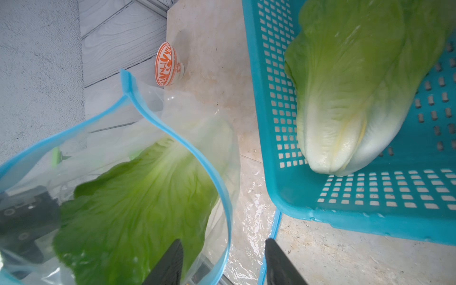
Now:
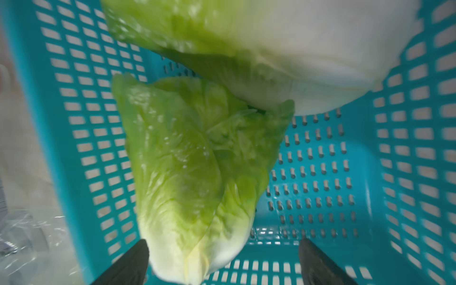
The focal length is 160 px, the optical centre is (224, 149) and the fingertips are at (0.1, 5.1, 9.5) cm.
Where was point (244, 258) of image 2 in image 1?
[379, 170]
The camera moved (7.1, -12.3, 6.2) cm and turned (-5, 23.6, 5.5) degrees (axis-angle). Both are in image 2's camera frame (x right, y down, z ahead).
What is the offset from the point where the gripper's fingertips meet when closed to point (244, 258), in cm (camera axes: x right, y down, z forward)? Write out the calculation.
Same point in image 1: (379, 170)
Lens distortion: small
With the camera's turn undone = (379, 170) rotated by (5, -23.6, -5.5) degrees = (284, 144)
Parallax in y = 144 − 258 = -114 px
Pixels from centre = 144 − 149 = -5 px
Depth = (focal length × move down − pixels from centre × move ahead) ÷ parallax = (160 × (-12.3) − (-5) × 6.2) ÷ (-114) = (-1968 − (-31)) ÷ (-114) = -1937 ÷ (-114) = 17.0 cm
Right of the camera ≈ 2.1 cm
Down from the camera ≈ 10.7 cm
Offset = (right, down, depth) − fingertips = (2.1, 10.7, 17.0) − (0.1, 5.1, 9.5) = (2.0, 5.6, 7.5) cm
Would the fingertips close on that exact spot? no
